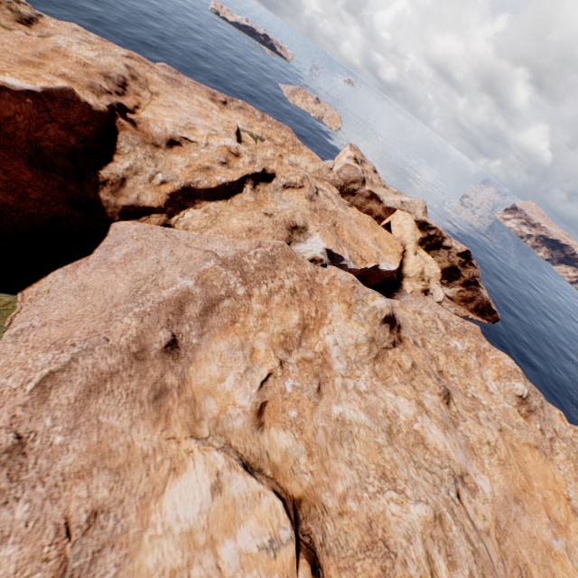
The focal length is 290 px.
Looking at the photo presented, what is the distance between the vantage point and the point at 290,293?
2331cm

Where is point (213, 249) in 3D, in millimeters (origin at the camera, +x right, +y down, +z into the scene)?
(-5659, -2948, 21688)

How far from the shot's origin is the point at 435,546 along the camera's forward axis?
1433cm

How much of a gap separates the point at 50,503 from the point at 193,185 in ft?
83.8

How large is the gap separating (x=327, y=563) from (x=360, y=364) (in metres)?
12.9

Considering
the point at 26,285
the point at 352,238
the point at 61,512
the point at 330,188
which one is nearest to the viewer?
the point at 61,512

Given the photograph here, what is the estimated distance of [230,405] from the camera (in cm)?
1596

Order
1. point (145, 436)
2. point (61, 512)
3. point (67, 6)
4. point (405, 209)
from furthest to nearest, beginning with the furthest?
point (67, 6) → point (405, 209) → point (145, 436) → point (61, 512)

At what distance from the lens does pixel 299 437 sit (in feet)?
54.8

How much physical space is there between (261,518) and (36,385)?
10.8 metres

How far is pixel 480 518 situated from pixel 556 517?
9.12 m

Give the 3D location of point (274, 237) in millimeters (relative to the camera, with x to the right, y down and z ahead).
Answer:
(-1441, -4933, 27938)

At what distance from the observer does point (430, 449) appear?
20125 millimetres

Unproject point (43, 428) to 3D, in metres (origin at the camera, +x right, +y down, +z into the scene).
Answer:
(-9.21, 5.24, 10.86)

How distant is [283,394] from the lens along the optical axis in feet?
59.5

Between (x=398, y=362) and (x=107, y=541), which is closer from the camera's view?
(x=107, y=541)

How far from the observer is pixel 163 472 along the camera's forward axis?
11.8 meters

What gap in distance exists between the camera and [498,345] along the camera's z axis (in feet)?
206

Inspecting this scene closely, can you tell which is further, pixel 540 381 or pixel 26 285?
pixel 540 381

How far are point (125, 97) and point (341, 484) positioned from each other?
38164 millimetres

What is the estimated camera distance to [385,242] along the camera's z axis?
150 feet

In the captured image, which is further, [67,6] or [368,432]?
[67,6]

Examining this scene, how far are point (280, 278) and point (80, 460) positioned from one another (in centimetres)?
1622
